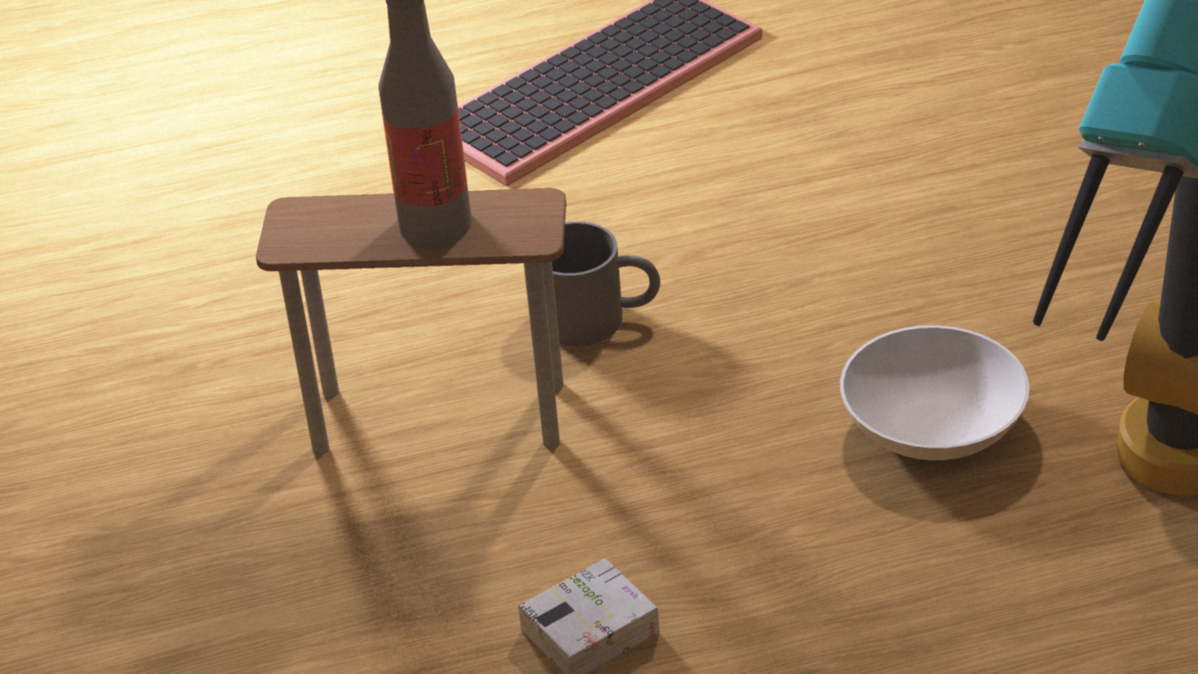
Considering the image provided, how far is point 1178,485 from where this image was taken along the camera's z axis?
6.392ft

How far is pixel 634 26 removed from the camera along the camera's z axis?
2.53 m

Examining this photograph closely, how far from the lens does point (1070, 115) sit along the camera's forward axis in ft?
7.83

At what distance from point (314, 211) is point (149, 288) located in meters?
0.34

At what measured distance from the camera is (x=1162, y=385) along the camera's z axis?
1908 millimetres

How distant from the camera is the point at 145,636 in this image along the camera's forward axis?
1.91 metres

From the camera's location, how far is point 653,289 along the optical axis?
215.2 centimetres

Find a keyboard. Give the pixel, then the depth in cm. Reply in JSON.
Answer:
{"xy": [596, 83], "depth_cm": 245.4}

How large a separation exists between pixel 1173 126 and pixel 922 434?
0.55 metres

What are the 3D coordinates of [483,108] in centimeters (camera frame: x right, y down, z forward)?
(-11.8, -23.2, 243.7)

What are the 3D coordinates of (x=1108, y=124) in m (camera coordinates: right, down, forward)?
(0.333, -0.139, 1.569)

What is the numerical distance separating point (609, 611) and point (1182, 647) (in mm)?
438

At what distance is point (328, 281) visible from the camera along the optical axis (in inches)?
88.78

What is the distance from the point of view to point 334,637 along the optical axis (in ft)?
6.23

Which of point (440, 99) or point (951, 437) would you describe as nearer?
point (440, 99)

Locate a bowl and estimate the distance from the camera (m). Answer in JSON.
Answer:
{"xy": [934, 391], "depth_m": 2.072}

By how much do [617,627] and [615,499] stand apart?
0.17 metres

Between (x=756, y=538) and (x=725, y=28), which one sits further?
(x=725, y=28)

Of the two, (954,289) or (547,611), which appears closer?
(547,611)
